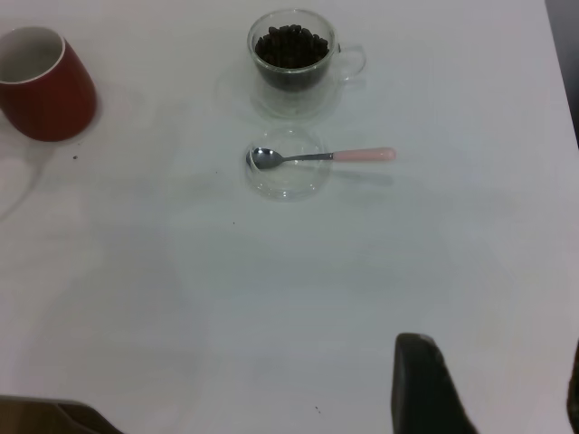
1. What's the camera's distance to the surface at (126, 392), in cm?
About 45.1 cm.
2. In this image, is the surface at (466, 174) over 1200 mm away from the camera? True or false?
False.
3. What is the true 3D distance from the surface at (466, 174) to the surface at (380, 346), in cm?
About 19.8 cm.
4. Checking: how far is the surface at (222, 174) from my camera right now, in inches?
About 21.7 in.
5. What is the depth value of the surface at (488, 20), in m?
About 0.646 m.
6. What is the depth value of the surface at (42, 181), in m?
About 0.551 m.
